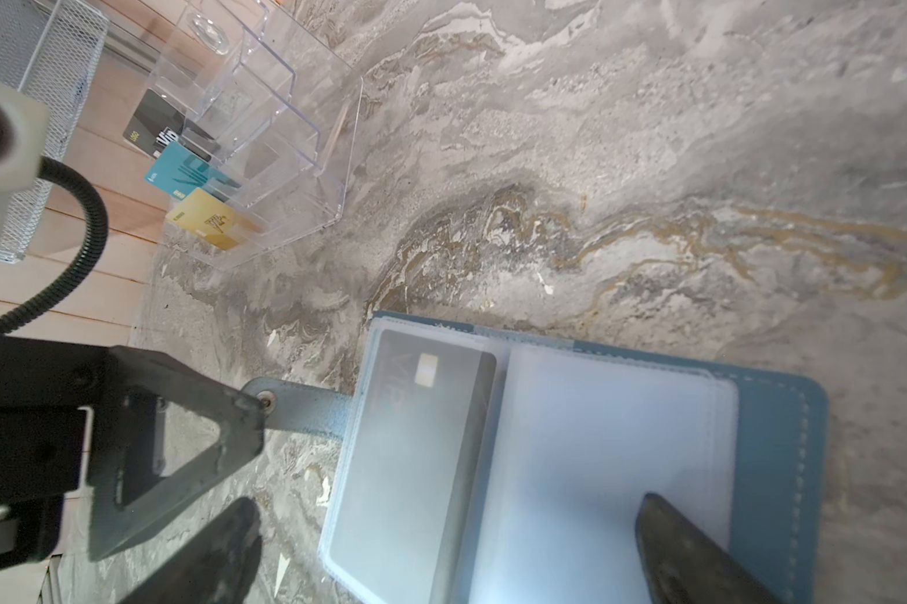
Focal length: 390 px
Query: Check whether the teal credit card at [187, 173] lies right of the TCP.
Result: no
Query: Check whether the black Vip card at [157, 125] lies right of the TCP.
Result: no
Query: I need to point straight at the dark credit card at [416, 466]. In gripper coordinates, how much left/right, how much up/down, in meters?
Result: Shift 0.009 meters left and 0.026 meters down.
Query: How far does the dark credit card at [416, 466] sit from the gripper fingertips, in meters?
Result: 0.045 meters in a straight line.
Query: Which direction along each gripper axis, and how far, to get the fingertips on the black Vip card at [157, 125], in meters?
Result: You'd move 0.219 meters left, 0.061 meters up and 0.266 meters forward.
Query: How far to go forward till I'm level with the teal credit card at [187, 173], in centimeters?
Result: 26.2 centimeters.
